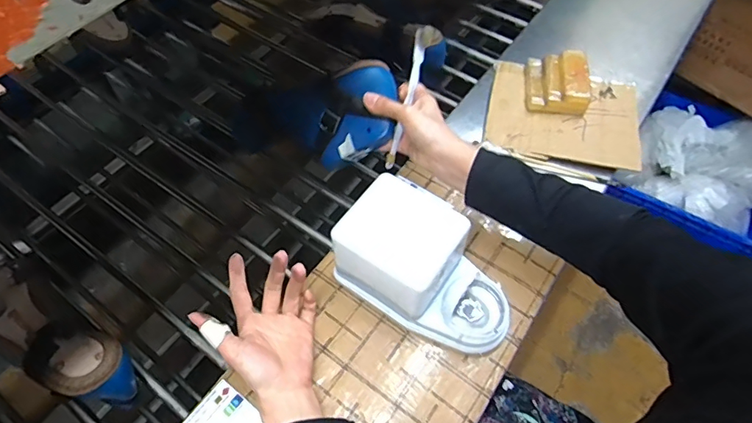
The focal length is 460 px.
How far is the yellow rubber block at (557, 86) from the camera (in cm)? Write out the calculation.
Edges: (524, 83), (591, 83)
Actual size ~ 9.7 cm
Apparent size = 591 - 524 = 67 px
Distance = focal length * actual size / apparent size = 460 * 9.7 / 67 = 66.6 cm
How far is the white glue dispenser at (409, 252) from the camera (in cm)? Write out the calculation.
Edges: (341, 217), (508, 331)
Actual size ~ 20.9 cm
Apparent size = sqrt((508 - 341)**2 + (331 - 217)**2) = 202 px
Distance = focal length * actual size / apparent size = 460 * 20.9 / 202 = 47.6 cm
